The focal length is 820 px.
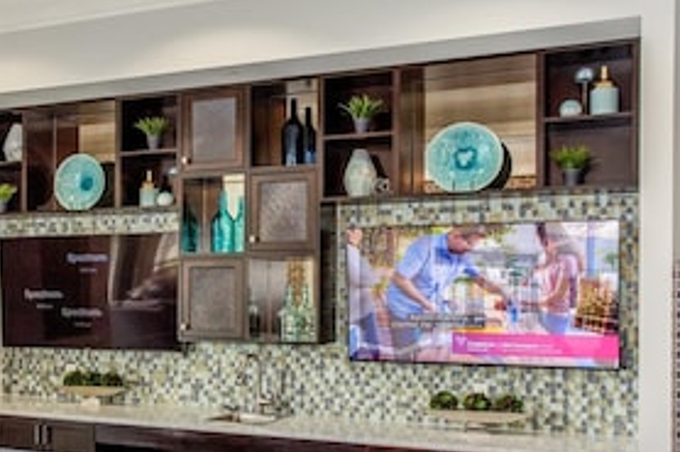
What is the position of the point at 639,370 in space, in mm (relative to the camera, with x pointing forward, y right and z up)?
(3595, 1285, -631)

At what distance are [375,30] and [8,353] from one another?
320cm

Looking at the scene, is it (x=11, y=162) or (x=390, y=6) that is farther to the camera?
(x=11, y=162)

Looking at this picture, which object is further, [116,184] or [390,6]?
[116,184]

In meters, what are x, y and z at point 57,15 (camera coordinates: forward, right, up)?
(4.61, -1.58, 1.16)

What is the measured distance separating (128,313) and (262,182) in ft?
4.06

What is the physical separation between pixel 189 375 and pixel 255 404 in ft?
1.60

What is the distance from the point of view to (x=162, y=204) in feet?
15.5

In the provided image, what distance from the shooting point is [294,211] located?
4.29 m

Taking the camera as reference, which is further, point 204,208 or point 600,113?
point 204,208

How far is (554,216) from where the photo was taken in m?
4.09

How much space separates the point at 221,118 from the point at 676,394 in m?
2.62

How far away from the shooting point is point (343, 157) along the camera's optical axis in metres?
4.36

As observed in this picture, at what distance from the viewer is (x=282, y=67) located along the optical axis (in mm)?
4265

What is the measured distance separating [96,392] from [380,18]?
2.70 metres

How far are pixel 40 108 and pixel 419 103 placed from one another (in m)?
2.39

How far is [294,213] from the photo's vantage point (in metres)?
4.29

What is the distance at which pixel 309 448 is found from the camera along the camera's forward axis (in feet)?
12.8

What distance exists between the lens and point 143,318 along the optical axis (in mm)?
4789

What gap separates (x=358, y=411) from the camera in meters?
4.38

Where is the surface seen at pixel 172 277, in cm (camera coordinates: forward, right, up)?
(475, -99, -31)
